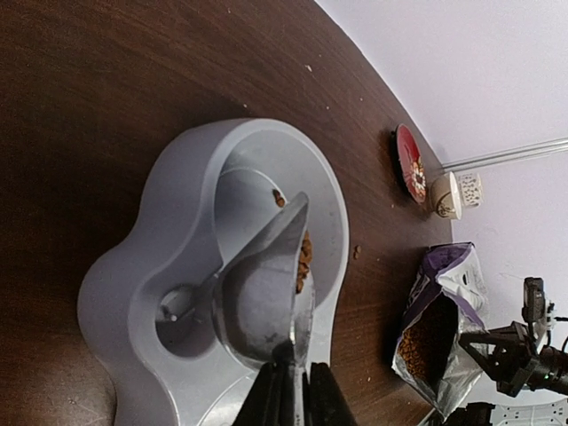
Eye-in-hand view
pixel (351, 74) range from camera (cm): 43.3
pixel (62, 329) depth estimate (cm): 11.6
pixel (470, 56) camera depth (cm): 49.1
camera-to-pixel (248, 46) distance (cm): 25.6
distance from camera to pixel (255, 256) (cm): 10.7
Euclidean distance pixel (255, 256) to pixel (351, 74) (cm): 42.5
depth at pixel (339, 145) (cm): 35.9
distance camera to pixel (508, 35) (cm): 41.0
